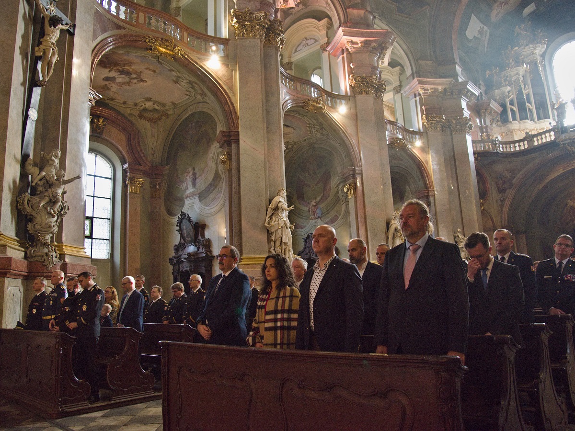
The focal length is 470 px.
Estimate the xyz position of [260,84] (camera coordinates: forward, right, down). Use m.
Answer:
(11.97, -0.68, -3.33)

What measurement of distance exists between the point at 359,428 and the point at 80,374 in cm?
475

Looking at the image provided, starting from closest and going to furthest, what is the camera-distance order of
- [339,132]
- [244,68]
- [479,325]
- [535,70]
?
1. [479,325]
2. [244,68]
3. [339,132]
4. [535,70]

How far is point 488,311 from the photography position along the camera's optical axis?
140 inches

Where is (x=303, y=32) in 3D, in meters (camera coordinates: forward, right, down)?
(18.80, 0.65, -7.33)

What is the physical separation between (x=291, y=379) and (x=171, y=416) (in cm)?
123

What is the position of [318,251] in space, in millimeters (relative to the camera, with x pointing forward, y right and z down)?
(3458, 228, 266)

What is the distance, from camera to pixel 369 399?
212 cm

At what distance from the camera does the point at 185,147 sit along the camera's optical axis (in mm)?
14809

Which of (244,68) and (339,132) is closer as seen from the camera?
(244,68)

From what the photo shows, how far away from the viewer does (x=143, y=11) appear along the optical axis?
36.8 feet

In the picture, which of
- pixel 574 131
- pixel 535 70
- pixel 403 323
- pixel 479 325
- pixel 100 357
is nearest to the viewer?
pixel 403 323

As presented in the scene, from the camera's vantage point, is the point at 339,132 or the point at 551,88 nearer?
the point at 339,132

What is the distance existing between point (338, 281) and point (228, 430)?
118 centimetres

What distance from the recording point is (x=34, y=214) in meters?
7.11

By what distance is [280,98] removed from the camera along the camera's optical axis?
12565 mm

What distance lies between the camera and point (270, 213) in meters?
11.3

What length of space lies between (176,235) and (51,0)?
8.16 meters

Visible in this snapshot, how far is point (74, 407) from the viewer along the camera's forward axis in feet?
16.3

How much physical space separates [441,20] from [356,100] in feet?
24.2

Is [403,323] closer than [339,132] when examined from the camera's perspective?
Yes

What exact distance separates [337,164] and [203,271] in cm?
565

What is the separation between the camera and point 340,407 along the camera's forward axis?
87.3 inches
